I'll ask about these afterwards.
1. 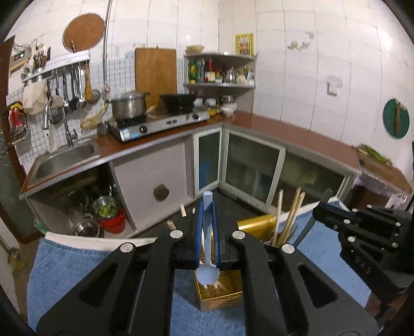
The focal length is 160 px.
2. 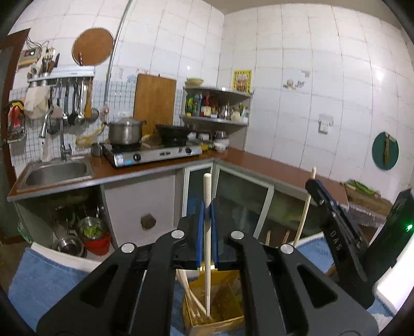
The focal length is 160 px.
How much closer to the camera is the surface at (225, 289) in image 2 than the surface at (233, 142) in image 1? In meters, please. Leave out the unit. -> 1.09
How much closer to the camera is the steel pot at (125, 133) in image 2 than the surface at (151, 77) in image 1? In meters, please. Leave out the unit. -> 0.30
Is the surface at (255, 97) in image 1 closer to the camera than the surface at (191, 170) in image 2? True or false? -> False
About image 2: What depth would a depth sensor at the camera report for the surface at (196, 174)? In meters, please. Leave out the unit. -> 1.26
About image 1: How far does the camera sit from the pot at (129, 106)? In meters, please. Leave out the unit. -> 0.87
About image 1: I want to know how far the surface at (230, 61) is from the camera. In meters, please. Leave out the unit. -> 1.44
